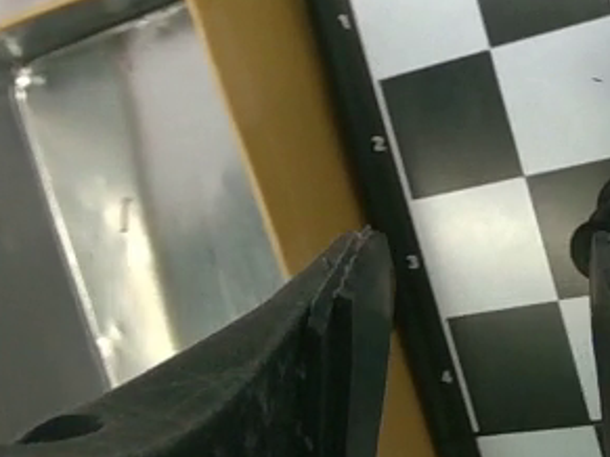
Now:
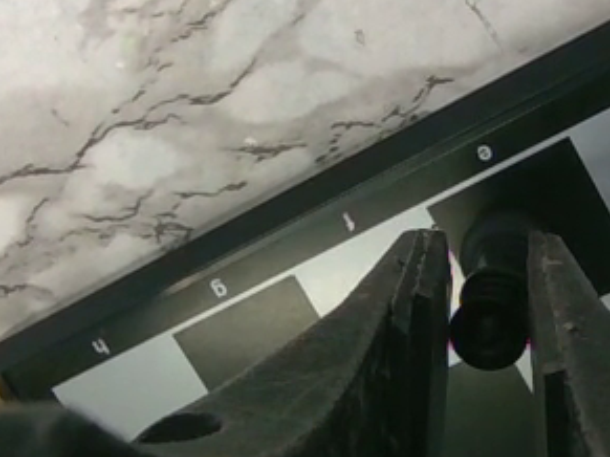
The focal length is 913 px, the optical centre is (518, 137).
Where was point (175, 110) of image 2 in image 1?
out of view
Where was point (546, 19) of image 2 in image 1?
out of view
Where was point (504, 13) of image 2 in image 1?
out of view
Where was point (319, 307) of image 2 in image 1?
out of view
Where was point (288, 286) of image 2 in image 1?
out of view
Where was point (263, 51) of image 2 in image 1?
out of view
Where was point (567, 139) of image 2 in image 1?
out of view
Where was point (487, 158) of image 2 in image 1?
out of view
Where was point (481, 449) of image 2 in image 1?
out of view
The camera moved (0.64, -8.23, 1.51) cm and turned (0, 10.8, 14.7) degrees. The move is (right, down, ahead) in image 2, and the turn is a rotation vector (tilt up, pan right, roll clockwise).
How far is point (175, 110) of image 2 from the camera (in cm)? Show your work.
In image 1: out of view, so can't triangulate
Estimated depth ≈ 19.8 cm
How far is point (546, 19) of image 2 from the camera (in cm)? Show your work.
In image 1: out of view, so can't triangulate
Estimated depth ≈ 18.5 cm
